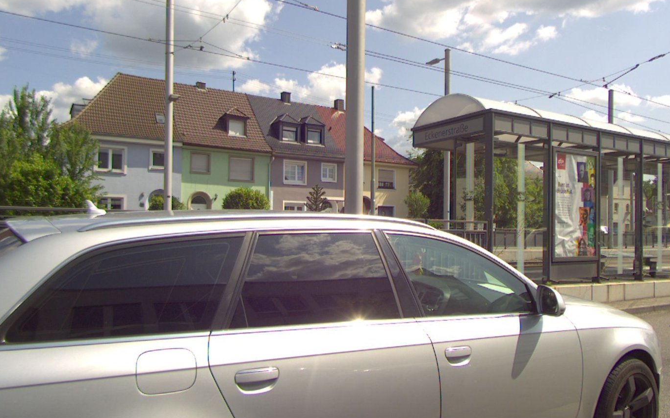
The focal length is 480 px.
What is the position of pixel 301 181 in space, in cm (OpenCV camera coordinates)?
(-247, -194, 3513)

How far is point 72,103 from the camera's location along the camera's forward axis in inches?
1183

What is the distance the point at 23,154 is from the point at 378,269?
27019mm

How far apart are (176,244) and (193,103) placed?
3418 centimetres

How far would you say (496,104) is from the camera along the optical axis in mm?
7905

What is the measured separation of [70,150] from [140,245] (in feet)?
80.4

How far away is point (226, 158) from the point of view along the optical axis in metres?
32.2

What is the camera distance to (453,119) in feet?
26.2

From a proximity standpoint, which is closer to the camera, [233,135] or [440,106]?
[440,106]

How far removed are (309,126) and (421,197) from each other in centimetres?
997

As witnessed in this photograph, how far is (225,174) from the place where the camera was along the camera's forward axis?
32139 mm

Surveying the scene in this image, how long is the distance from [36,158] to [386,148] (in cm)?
2611

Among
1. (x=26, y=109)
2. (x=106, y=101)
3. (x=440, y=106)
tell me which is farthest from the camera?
(x=106, y=101)

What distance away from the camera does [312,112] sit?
3984 centimetres

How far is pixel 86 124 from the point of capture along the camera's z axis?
90.0 feet

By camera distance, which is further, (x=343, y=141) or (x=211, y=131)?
(x=211, y=131)

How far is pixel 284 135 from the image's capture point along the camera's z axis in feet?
118

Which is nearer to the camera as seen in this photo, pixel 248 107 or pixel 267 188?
pixel 267 188

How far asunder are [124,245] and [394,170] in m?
38.8

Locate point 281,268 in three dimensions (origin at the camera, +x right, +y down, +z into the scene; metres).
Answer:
(-0.34, 0.35, 2.99)

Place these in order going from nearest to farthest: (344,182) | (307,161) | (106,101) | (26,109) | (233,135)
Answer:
(344,182) → (26,109) → (106,101) → (233,135) → (307,161)

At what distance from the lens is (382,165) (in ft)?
129

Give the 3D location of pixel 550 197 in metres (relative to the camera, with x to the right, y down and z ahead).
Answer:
(3.59, -0.18, 8.22)
